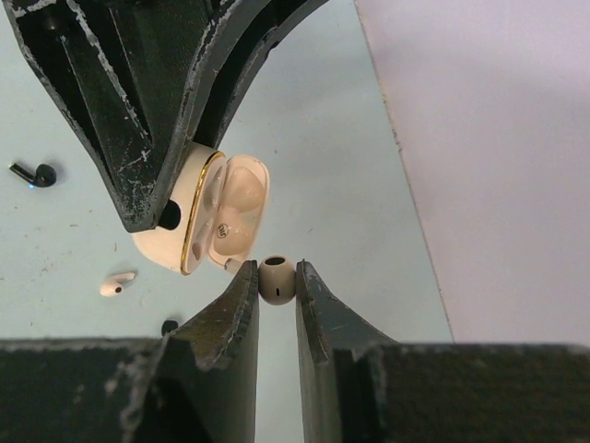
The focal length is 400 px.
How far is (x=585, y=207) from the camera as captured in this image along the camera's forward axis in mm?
522

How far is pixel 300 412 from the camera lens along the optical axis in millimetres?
456

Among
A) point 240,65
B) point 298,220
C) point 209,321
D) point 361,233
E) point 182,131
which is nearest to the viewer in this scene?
point 209,321

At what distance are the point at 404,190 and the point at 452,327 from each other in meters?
0.268

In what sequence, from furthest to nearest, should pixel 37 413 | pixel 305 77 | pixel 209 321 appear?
pixel 305 77 > pixel 209 321 > pixel 37 413

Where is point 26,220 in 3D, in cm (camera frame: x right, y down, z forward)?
(-20.4, -0.1, 29.1)

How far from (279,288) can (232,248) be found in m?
0.042

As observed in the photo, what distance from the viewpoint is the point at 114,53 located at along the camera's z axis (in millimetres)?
122

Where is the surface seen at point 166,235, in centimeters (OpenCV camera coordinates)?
(-5.0, 0.6, 15.3)

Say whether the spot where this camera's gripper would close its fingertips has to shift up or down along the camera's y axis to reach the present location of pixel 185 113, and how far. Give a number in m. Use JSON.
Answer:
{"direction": "up", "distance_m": 0.052}

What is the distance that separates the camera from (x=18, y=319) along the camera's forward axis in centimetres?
28.3

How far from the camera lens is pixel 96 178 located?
1.077ft

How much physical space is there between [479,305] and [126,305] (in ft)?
1.853

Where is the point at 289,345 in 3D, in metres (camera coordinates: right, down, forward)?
(-0.007, 0.142, 0.453)

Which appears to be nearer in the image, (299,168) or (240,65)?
(240,65)

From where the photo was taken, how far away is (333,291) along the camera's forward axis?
0.512 meters

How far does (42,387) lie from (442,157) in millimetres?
647

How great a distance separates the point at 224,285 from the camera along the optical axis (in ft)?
1.323

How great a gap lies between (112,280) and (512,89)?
1.736 feet

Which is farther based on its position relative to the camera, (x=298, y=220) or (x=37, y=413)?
(x=298, y=220)

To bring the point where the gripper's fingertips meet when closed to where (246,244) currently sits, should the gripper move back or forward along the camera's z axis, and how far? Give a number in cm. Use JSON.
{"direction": "forward", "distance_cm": 2.6}

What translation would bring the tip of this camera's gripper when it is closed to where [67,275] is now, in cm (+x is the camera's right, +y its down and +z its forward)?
(-17.5, 2.5, 15.8)

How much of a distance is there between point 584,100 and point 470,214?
208 mm

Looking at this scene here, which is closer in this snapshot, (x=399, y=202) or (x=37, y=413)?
(x=37, y=413)

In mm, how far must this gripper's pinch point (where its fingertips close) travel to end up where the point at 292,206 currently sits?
328

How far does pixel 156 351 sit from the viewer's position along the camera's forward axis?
0.034m

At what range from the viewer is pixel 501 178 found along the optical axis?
0.575 m
